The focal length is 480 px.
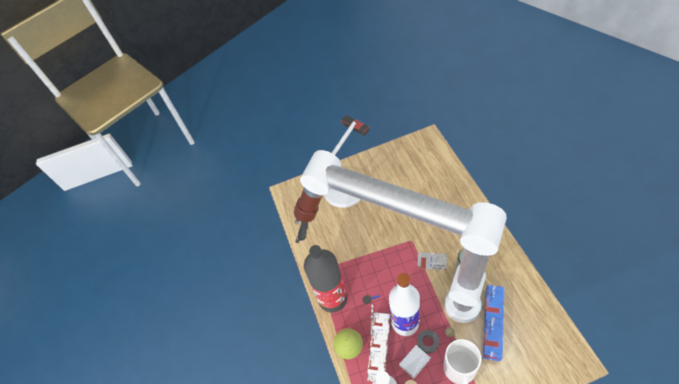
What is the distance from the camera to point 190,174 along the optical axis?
2.65m

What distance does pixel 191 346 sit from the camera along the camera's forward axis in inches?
82.50

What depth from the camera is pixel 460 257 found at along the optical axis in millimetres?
1305

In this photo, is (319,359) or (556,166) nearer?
(319,359)

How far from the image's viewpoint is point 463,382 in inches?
47.69

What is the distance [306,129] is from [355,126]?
1316mm

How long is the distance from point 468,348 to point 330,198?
0.64 m

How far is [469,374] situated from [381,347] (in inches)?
9.42

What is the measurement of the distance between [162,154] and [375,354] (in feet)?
6.48

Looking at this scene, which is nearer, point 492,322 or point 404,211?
point 404,211

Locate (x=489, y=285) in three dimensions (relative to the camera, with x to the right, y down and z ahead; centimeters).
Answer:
(42.2, 26.2, 134.0)

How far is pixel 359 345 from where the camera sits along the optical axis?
127.1cm

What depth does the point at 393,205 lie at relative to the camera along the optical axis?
105.0cm

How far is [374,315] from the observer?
4.368 ft

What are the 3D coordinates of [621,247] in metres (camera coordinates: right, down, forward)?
(1.245, 0.245, 2.100)

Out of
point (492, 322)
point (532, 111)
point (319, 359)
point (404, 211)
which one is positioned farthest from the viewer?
point (532, 111)

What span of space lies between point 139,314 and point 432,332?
150.4 centimetres

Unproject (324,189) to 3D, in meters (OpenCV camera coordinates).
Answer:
(-0.036, -0.007, 1.144)

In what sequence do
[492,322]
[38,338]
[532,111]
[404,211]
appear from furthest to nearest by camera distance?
[532,111] → [38,338] → [492,322] → [404,211]

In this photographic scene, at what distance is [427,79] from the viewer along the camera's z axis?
9.298 ft

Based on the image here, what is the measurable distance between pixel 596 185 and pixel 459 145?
683 mm

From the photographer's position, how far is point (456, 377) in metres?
1.19
